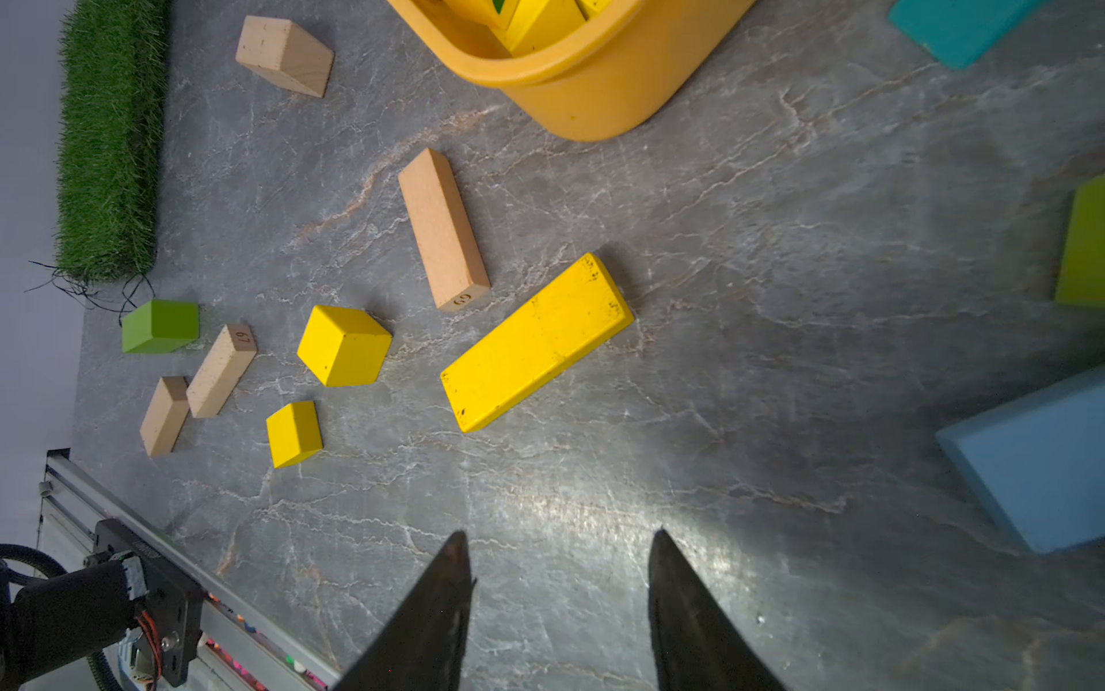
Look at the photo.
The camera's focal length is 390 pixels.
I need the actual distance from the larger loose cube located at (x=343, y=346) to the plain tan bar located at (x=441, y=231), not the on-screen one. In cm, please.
about 7.5 centimeters
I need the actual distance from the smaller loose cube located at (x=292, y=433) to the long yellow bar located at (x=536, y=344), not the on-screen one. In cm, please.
about 17.7 centimeters
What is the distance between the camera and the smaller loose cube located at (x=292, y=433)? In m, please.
about 0.235 meters
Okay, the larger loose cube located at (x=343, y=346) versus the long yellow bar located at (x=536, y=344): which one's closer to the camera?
the long yellow bar
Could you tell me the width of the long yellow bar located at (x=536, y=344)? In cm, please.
about 3.1 centimeters
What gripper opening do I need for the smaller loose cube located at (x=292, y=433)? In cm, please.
about 3.3 centimeters
